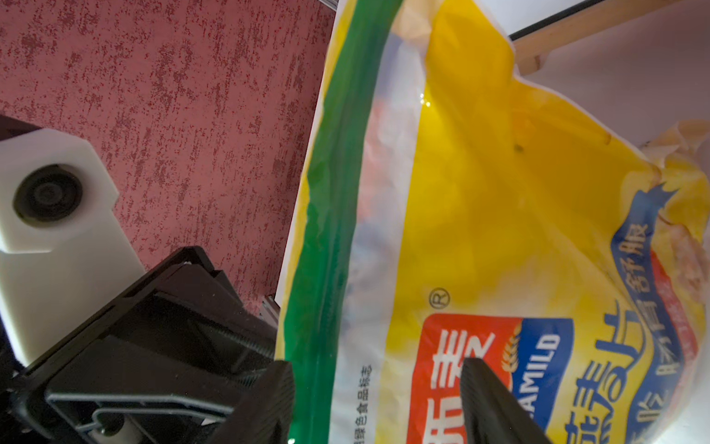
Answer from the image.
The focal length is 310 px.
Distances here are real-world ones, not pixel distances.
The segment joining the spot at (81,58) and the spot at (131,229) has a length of twenty-nine centimetres.
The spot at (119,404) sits twelve centimetres from the camera.
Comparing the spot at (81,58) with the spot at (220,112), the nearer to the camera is the spot at (81,58).
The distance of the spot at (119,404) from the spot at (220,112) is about sixty-six centimetres.
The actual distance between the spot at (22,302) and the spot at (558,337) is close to twenty-one centimetres.
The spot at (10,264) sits twelve centimetres from the camera.
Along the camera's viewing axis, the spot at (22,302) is thirteen centimetres out.
